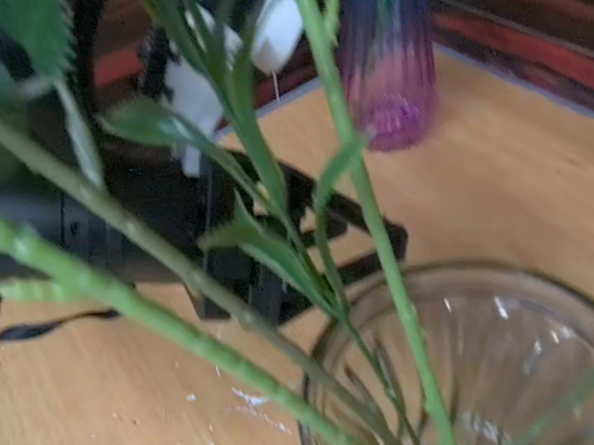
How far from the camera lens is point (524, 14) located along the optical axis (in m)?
0.66

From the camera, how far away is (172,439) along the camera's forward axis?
0.38 meters

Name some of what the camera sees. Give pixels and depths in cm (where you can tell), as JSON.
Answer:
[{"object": "clear glass vase", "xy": [491, 434]}, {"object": "blue-purple vase", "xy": [386, 0], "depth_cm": 53.7}]

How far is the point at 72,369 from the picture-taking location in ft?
1.45

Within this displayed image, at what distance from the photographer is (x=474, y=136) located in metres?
0.61

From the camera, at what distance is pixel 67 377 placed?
1.430 feet

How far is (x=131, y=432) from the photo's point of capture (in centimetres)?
39.0

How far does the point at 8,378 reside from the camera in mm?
441

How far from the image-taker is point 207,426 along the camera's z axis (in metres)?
0.39
